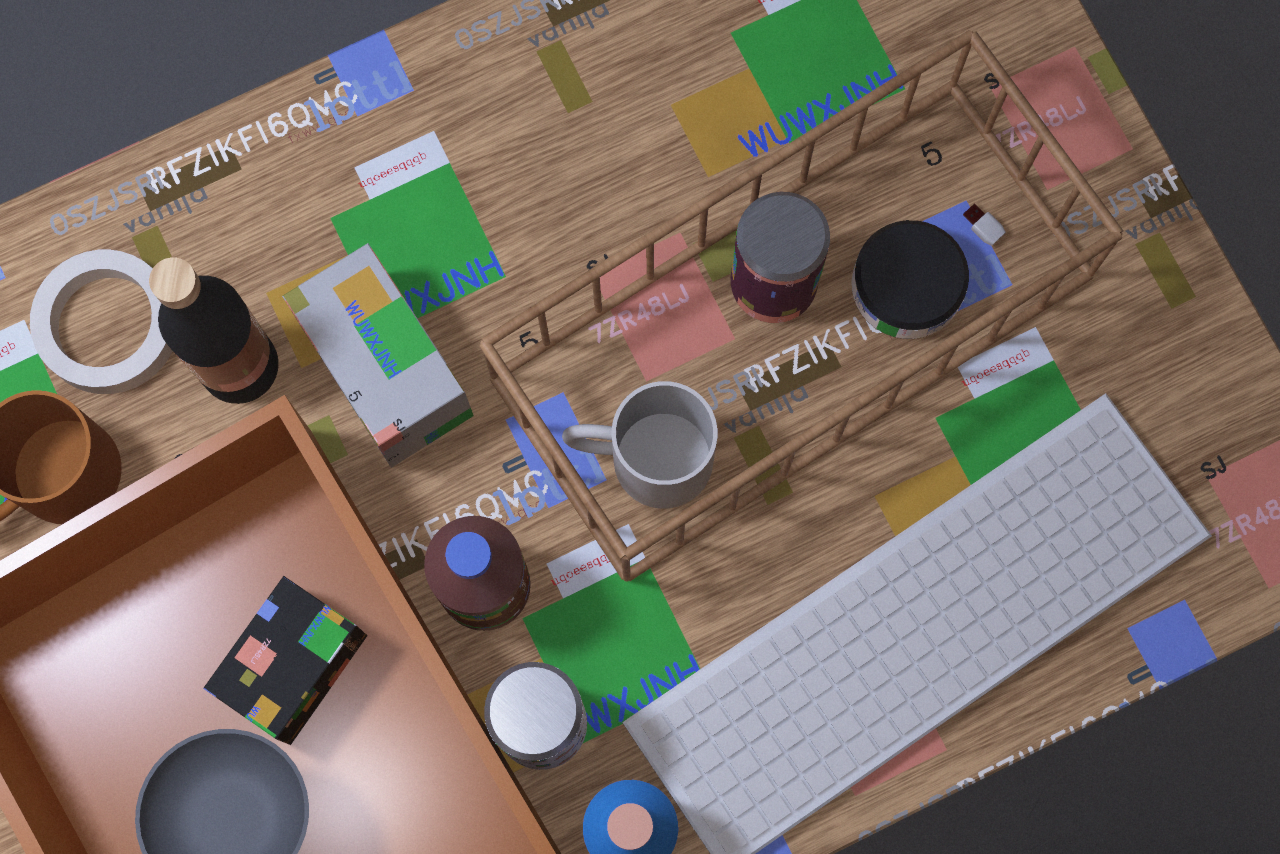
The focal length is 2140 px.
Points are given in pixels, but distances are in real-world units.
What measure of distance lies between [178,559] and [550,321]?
0.33 meters

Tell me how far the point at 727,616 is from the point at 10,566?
508 mm

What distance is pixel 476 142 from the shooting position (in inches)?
64.87

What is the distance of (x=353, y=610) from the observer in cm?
156.9

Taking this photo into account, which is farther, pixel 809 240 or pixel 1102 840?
pixel 1102 840

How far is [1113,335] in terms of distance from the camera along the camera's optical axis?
5.294 feet

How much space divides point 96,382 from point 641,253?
0.42 meters

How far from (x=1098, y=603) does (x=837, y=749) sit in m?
0.22

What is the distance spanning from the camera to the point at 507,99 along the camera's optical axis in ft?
5.43

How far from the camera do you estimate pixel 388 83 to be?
5.440 feet

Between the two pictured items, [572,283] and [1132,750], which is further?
[1132,750]

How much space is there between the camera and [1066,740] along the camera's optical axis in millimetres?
2205

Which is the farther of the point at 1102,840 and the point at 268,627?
the point at 1102,840

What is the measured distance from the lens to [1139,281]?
5.323ft

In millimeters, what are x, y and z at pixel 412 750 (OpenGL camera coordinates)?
(-165, -234, -1547)

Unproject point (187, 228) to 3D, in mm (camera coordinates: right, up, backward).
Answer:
(-346, 152, -1634)

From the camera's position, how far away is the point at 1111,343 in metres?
1.61
